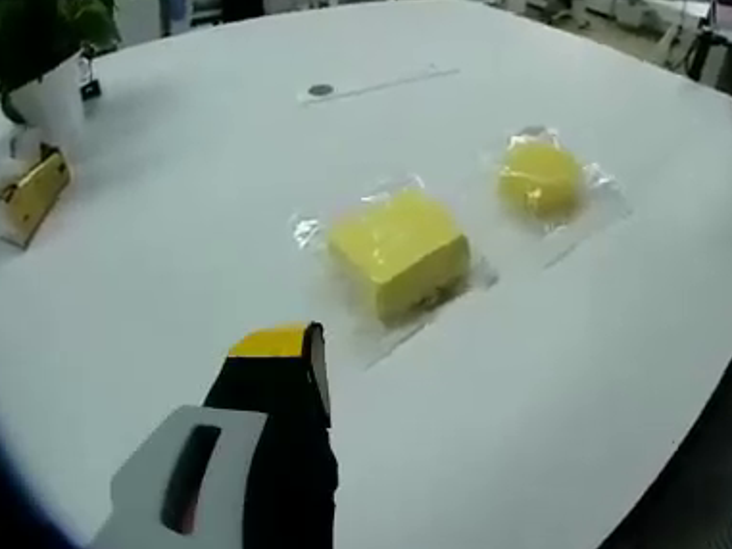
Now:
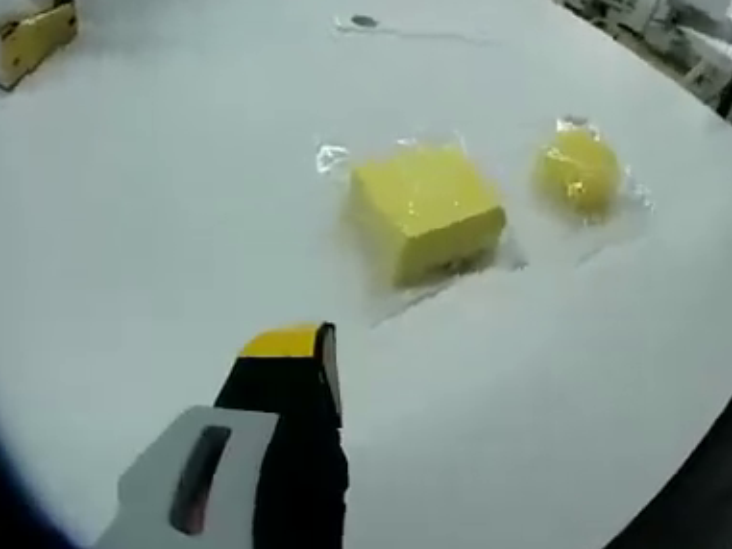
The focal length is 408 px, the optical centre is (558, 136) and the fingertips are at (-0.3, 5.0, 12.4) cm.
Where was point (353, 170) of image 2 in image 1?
[328, 237]
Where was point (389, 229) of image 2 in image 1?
[365, 280]
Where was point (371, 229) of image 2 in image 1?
[353, 283]
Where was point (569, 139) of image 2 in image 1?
[521, 154]
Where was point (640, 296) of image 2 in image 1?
[616, 284]
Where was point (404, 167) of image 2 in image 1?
[370, 223]
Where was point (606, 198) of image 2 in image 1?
[572, 195]
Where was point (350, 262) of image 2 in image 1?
[338, 315]
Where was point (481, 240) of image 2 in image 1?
[455, 268]
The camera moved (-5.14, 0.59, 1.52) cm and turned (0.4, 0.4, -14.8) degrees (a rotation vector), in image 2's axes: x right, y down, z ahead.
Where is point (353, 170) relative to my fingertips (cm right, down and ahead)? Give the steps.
In image 1: (328, 237)
Lens distortion: too large to triangulate
Depth by eye ≈ 23.1 cm
Right of the camera ≈ -12.8 cm
Down from the camera ≈ 2.1 cm
Offset = (right, down, depth) - fingertips = (-12.8, 2.1, 23.1) - (-0.3, 5.0, 12.4) = (-12.5, -2.9, 10.7) cm
Between the fingers? no
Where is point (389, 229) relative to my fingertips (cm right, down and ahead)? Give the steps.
In image 1: (365, 280)
Lens distortion: too large to triangulate
Depth by eye ≈ 21.1 cm
Right of the camera ≈ -9.5 cm
Down from the camera ≈ 5.2 cm
Offset = (right, down, depth) - fingertips = (-9.5, 5.2, 21.1) - (-0.3, 5.0, 12.4) = (-9.2, 0.2, 8.7) cm
Between the fingers? no
